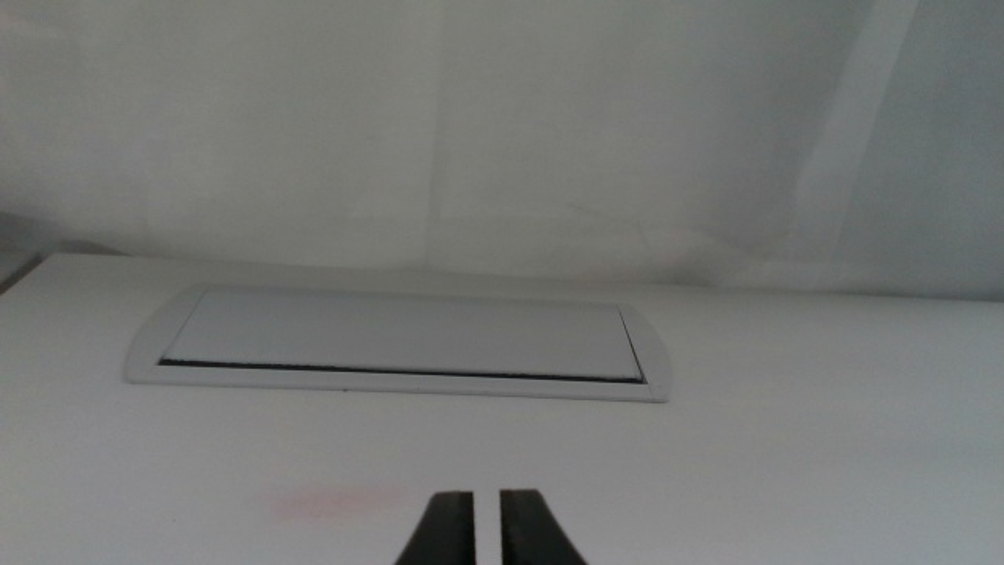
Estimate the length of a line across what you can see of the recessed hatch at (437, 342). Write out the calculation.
Physical size: about 34.4 cm
Opposite edges: (139, 333), (663, 350)
Apparent size = sqrt((663 - 139)^2 + (350 - 333)^2) = 524 px
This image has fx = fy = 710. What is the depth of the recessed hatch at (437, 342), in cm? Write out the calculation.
Depth = focal length * physical size / apparent size = 710 * 34.4 / 524 = 46.6 cm
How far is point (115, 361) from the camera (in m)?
0.428
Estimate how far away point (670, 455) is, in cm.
39.4
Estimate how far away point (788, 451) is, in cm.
40.6
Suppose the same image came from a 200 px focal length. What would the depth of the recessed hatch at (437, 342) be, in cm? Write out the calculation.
Depth = focal length * physical size / apparent size = 200 * 34.4 / 524 = 13.1 cm
